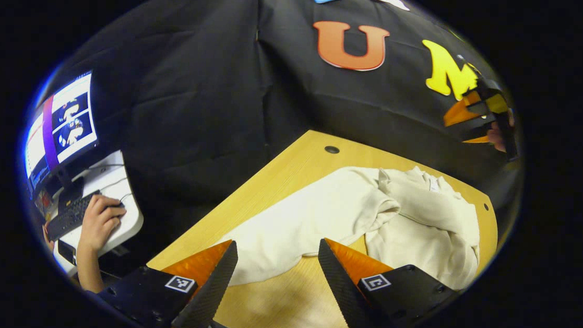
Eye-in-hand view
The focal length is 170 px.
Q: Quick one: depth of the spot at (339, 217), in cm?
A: 29.2
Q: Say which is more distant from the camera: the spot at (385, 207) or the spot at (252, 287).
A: spot at (385, 207)
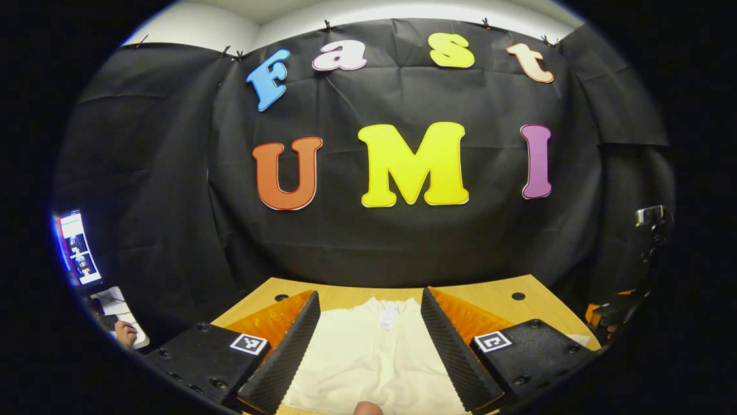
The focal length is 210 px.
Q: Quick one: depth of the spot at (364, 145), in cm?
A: 66.3
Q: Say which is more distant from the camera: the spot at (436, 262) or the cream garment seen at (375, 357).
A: spot at (436, 262)
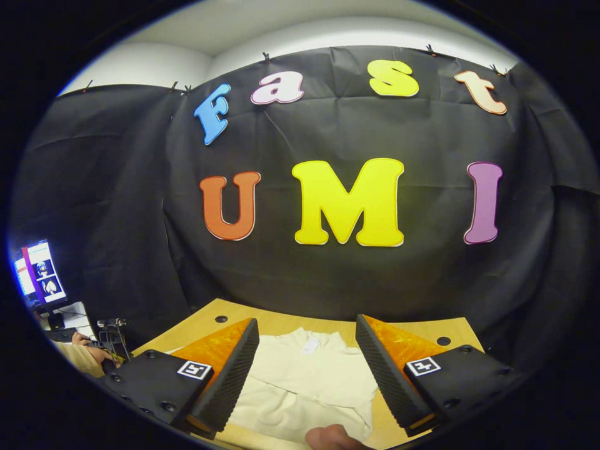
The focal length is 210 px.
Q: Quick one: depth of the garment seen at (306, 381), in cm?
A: 38.3
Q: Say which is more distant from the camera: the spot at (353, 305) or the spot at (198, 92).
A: spot at (198, 92)
